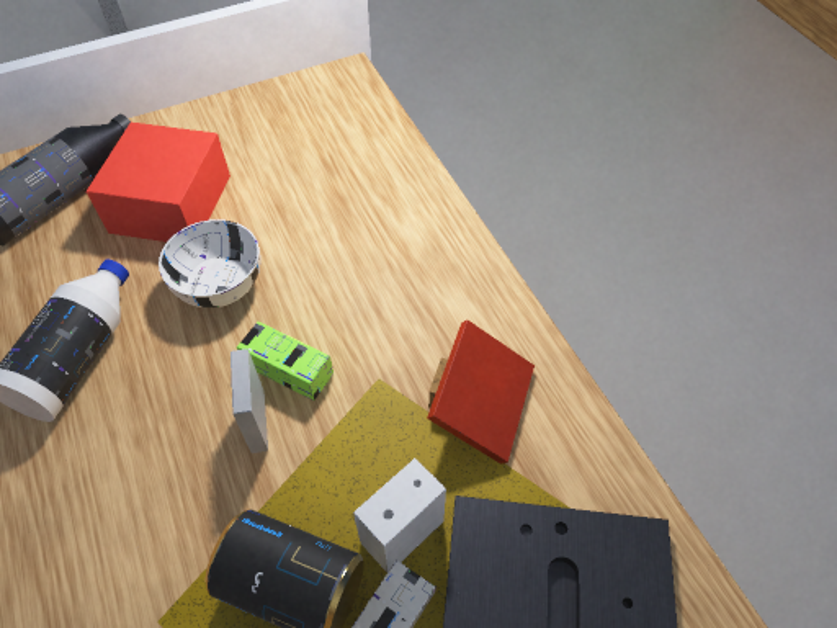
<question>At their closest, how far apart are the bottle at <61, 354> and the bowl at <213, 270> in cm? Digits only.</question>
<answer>4</answer>
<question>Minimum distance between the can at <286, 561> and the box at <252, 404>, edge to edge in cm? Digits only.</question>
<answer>7</answer>
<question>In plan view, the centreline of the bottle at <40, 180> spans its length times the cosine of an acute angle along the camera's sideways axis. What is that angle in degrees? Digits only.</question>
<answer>53</answer>
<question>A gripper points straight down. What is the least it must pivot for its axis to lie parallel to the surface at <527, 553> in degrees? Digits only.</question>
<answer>90</answer>
